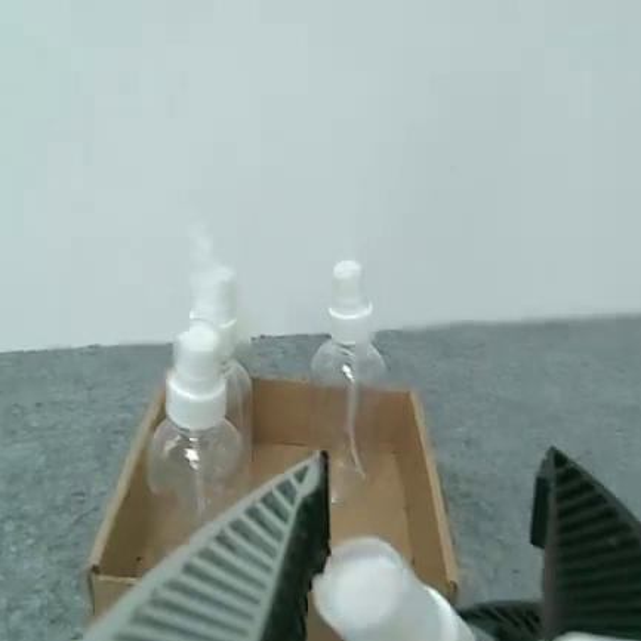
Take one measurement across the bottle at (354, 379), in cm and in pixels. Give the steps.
Real span ≈ 3.9 cm
Endpoints: (320, 384), (385, 376)
Apparent span = sqrt((385 - 320)^2 + (384 - 376)^2) = 65 px
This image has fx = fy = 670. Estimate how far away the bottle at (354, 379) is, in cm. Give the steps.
Distance from the camera = focal length * real span / apparent span = 670 * 3.9 / 65 = 40.2 cm
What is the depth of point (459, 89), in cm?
54.8
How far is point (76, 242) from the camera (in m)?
0.498
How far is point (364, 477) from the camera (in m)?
0.443
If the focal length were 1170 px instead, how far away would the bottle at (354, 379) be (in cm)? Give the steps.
Distance from the camera = focal length * real span / apparent span = 1170 * 3.9 / 65 = 70.2 cm
